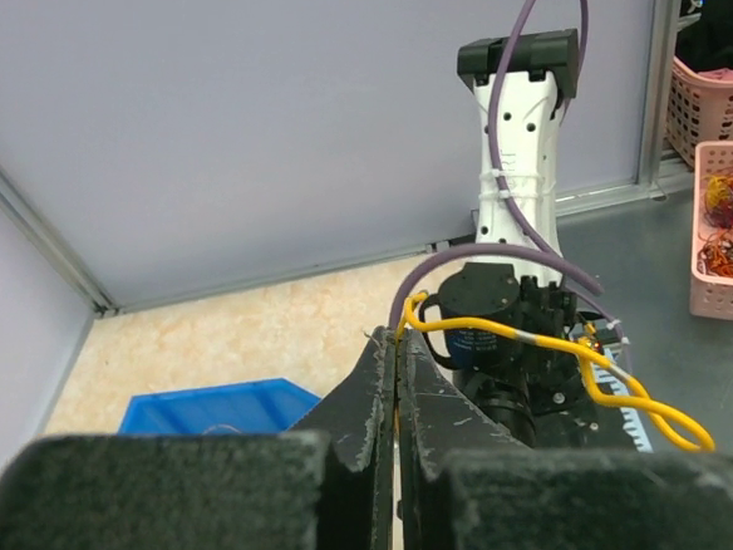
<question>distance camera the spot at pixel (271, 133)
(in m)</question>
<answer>0.832</answer>
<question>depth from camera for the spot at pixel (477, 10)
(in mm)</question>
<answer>706</answer>
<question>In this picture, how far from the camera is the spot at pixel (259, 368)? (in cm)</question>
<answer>82.7</answer>
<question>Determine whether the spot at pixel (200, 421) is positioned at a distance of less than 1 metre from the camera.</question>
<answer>Yes.</answer>
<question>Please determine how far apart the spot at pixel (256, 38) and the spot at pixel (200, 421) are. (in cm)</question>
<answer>51.1</answer>
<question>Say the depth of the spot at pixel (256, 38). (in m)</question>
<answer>0.736</answer>
